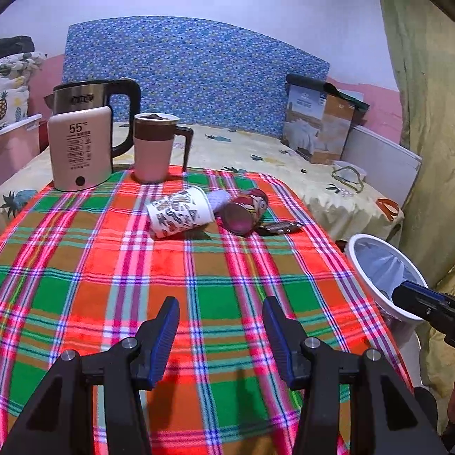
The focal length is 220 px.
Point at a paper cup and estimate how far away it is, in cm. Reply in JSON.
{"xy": [183, 210], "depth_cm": 27.2}
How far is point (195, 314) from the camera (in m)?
0.207
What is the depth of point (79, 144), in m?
0.297
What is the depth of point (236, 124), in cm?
139.4
